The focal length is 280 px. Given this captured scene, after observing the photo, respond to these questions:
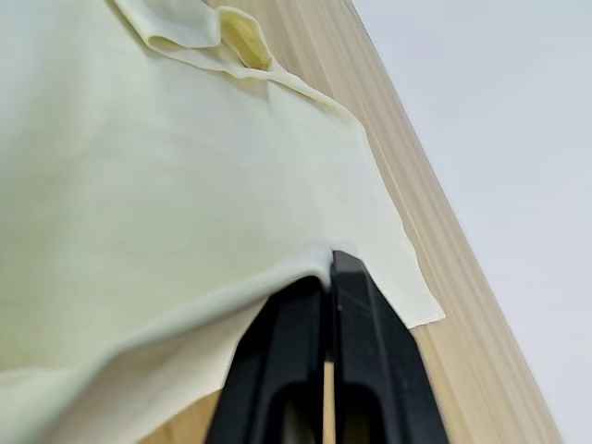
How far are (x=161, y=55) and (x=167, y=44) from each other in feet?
0.044

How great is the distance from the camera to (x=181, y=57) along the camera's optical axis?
0.230 meters

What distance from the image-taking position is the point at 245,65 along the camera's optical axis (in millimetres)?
288

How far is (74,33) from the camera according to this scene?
18.5 centimetres

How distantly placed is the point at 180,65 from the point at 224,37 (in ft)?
0.242

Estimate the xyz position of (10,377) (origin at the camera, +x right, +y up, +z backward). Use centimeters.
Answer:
(-13.2, -6.4, -12.5)

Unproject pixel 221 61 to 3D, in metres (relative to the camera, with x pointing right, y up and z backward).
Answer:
(-0.073, 0.164, -0.263)

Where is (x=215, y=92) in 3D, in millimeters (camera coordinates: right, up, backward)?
(-73, 127, -247)

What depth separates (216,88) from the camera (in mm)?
249

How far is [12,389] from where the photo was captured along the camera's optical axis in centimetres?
12.1

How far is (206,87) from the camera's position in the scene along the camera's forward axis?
0.241 metres

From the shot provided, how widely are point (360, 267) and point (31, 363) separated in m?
0.161

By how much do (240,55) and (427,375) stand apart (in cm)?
32.3

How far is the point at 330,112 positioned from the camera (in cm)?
37.9

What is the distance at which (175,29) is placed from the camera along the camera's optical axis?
9.09 inches

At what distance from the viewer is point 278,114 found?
0.990 ft

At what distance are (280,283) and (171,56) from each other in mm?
239

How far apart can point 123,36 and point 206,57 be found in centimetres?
6.7
